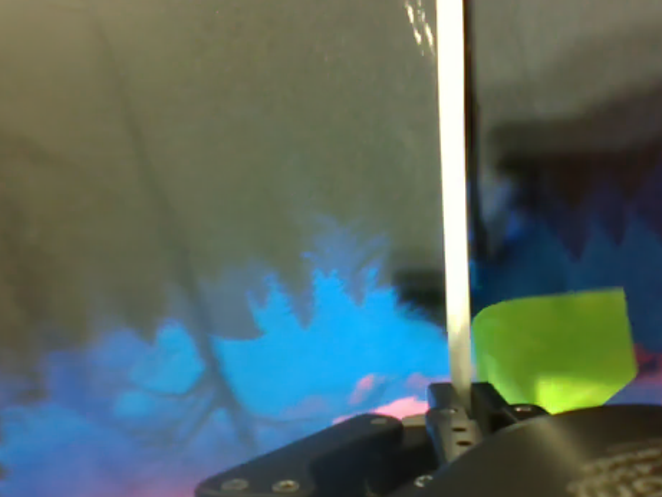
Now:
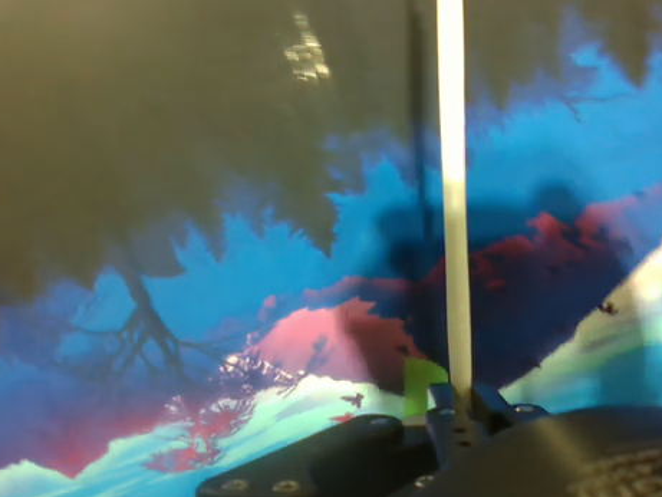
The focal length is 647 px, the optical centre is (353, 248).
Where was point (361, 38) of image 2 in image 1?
[521, 47]
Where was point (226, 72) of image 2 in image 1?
[329, 88]
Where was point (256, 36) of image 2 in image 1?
[373, 41]
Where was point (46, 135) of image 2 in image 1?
[104, 157]
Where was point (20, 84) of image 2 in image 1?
[75, 91]
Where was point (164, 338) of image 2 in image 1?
[234, 409]
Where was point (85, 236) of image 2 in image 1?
[147, 281]
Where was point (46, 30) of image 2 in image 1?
[106, 24]
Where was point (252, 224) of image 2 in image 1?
[349, 286]
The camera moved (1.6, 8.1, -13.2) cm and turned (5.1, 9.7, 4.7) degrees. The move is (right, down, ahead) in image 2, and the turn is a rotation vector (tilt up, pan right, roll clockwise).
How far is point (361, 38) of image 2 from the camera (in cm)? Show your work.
Match in image 1: (521, 47)
Lens distortion: small
Without the rotation = (521, 47) rotated by (-5.1, -9.7, -4.7) degrees = (392, 105)
Disparity in y = 105 − 38 = 67 px
Pixels from centre = 105 − 248 = -143 px
Depth = (focal length × move down − pixels from centre × move ahead) ÷ disparity = (647 × 8.1 − (-143) × (-13.2)) ÷ 67 = (5240.7 − 1887.6) ÷ 67 = 3353.1 ÷ 67 = 50.0 cm
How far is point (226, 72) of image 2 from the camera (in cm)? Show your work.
Match in image 1: (329, 88)
Lens distortion: small
Without the rotation = (329, 88) rotated by (-5.1, -9.7, -4.7) degrees = (208, 152)
Disparity in y = 152 − 72 = 80 px
Pixels from centre = 152 − 248 = -96 px
Depth = (focal length × move down − pixels from centre × move ahead) ÷ disparity = (647 × 8.1 − (-96) × (-13.2)) ÷ 80 = (5240.7 − 1267.2) ÷ 80 = 3973.5 ÷ 80 = 49.7 cm
